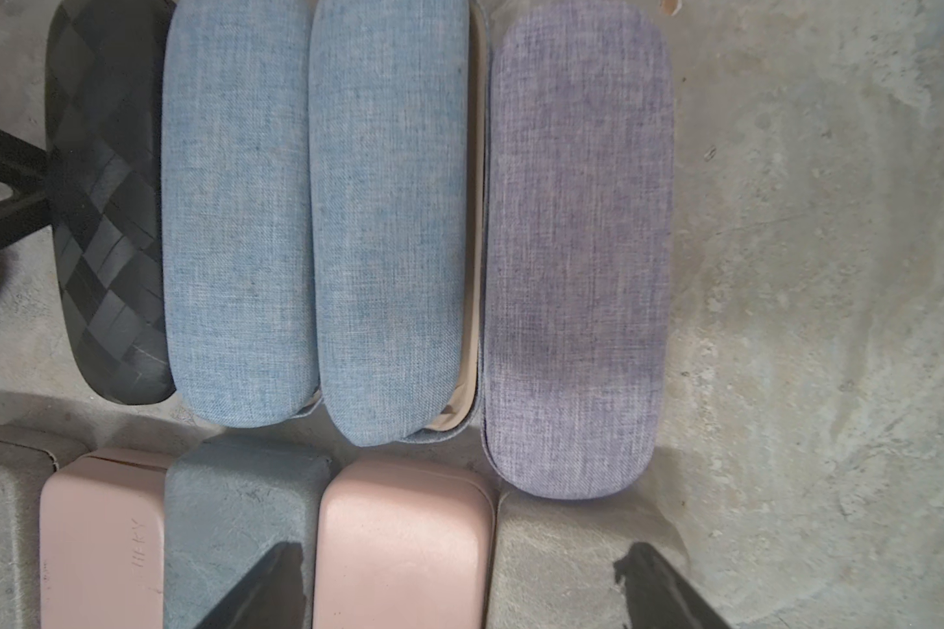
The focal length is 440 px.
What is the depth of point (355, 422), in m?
0.165
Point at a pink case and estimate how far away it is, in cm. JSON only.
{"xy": [407, 520], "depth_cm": 16.9}
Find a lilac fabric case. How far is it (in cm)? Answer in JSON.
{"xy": [575, 325], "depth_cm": 14.5}
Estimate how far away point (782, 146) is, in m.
0.159
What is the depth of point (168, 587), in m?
0.185
